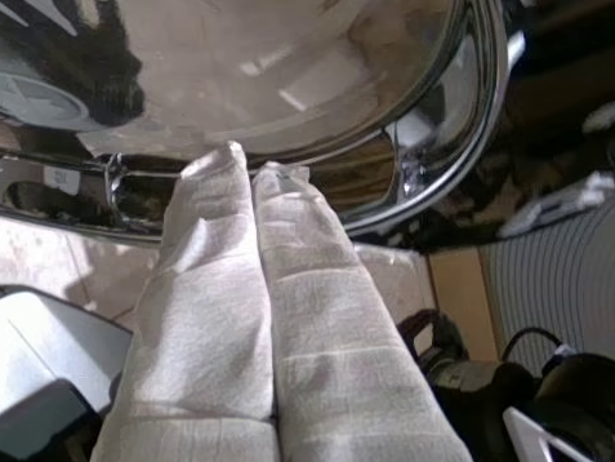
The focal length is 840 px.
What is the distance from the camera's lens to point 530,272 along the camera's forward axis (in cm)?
151.3

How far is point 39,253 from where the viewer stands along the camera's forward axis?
3.176 ft

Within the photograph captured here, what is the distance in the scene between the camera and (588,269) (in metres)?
1.448

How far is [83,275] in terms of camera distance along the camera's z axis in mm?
1007

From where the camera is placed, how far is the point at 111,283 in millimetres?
1036

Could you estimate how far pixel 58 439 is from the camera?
71.5 centimetres

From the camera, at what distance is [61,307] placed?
0.714m

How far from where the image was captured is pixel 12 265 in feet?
3.081
